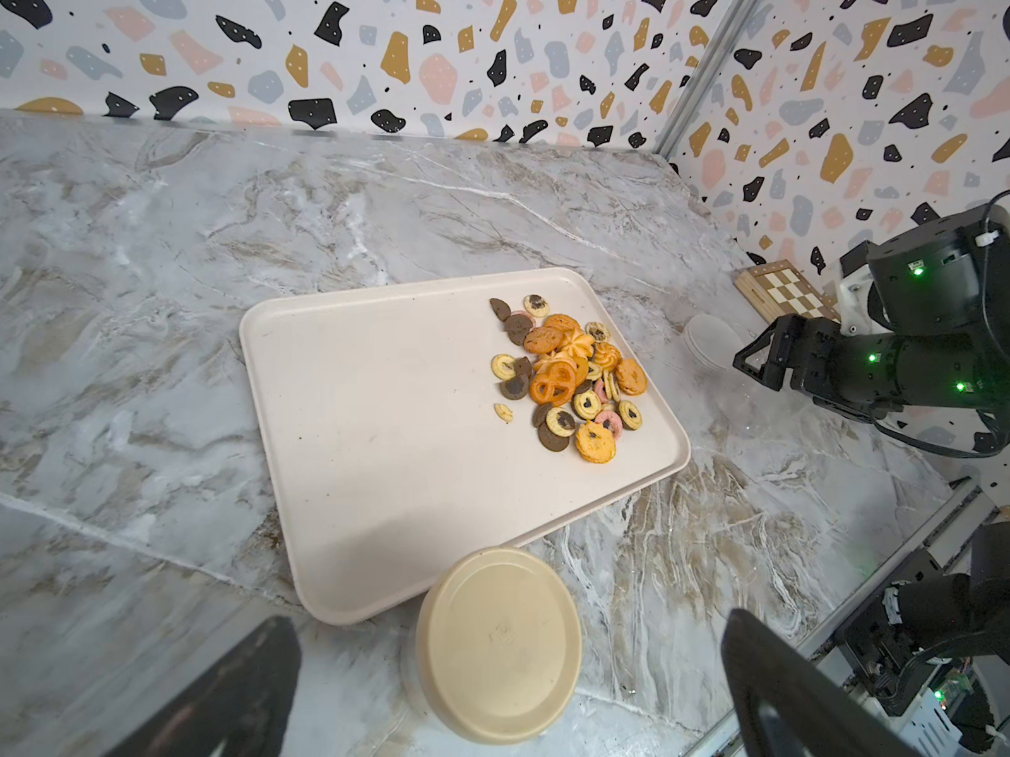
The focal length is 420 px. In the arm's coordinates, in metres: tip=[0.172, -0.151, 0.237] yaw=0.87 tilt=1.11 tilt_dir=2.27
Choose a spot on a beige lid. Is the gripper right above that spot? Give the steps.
Beige lid: pixel (500, 632)
Where the gripper would land: (424, 674)
Offset right in the image ≈ 0.034 m
Offset up in the image ≈ 0.017 m
Image right, in the arm's axes = (cos(yaw), sin(yaw)) = (cos(0.87), sin(0.87)) = (0.645, 0.764)
Image up, in the arm's axes = (-sin(yaw), cos(yaw)) = (-0.764, 0.645)
Move = offset right × image right + offset up × image up = 0.034 × (0.645, 0.764) + 0.017 × (-0.764, 0.645) = (0.009, 0.037) m
Goal = tip + move = (0.172, -0.151) + (0.009, 0.037) = (0.181, -0.114) m
Distance to move = √(0.009² + 0.037²) = 0.038 m
Lined up (within 0.02 m)? 0.038 ≥ 0.02, so no
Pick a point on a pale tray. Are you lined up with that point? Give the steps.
Pale tray: pixel (407, 479)
Where the gripper would land: (424, 674)
Offset right in the image ≈ -0.012 m
Offset up in the image ≈ 0.130 m
Image right, in the arm's axes = (cos(yaw), sin(yaw)) = (cos(0.87), sin(0.87)) = (0.645, 0.764)
Image up, in the arm's axes = (-sin(yaw), cos(yaw)) = (-0.764, 0.645)
Move = offset right × image right + offset up × image up = -0.012 × (0.645, 0.764) + 0.130 × (-0.764, 0.645) = (-0.107, 0.075) m
Goal = tip + move = (0.172, -0.151) + (-0.107, 0.075) = (0.065, -0.076) m
Distance to move = √((-0.107)² + 0.075²) = 0.131 m
Lined up (within 0.02 m)? 0.131 ≥ 0.02, so no
